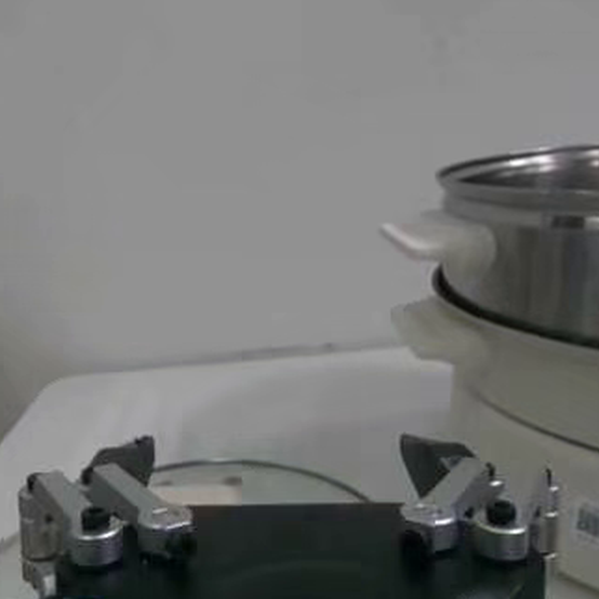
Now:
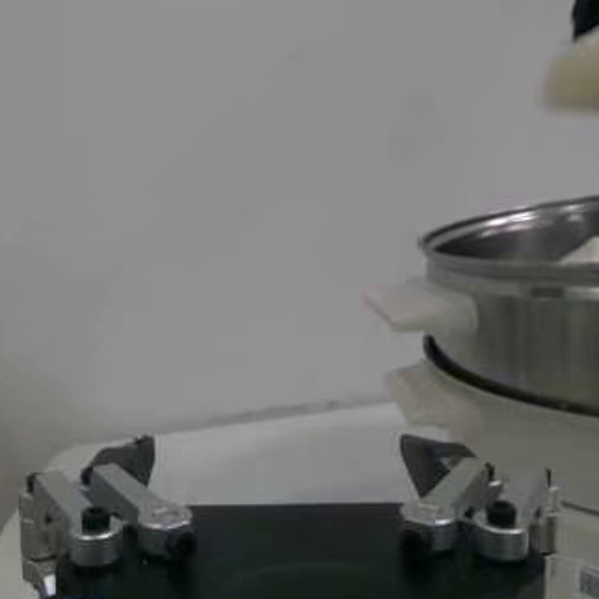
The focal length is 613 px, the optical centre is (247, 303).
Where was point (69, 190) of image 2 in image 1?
[70, 113]
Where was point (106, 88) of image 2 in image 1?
[113, 5]
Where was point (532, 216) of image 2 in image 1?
[553, 159]
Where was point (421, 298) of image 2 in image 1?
[438, 228]
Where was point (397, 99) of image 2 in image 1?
[415, 35]
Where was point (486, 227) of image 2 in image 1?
[506, 167]
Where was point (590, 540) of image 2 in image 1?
[590, 477]
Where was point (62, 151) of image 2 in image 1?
[64, 71]
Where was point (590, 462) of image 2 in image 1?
[597, 398]
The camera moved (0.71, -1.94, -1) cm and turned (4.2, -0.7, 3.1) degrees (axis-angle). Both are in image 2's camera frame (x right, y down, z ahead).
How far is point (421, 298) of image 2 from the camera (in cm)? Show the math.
In image 1: (438, 228)
Lens distortion: small
Corrected for the turn = (438, 228) rotated by (-4.2, 0.7, -3.1) degrees = (442, 263)
Parallax in y = 263 − 298 = -35 px
Pixels from centre = 263 − 303 = -40 px
Depth = (focal length × move down − pixels from centre × move ahead) / parallax = (613 × (-1.94) − (-40) × (-1)) / (-35) = (-1189.22 − 40) / (-35) = -1229.22 / (-35) = 35.1 cm
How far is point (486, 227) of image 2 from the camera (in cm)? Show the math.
In image 1: (506, 167)
Lens distortion: small
Corrected for the turn = (506, 167) rotated by (-4.2, 0.7, -3.1) degrees = (505, 199)
Parallax in y = 199 − 227 = -28 px
Pixels from centre = 199 − 303 = -104 px
Depth = (focal length × move down − pixels from centre × move ahead) / parallax = (613 × (-1.94) − (-104) × (-1)) / (-28) = (-1189.22 − 104) / (-28) = -1293.22 / (-28) = 46.2 cm
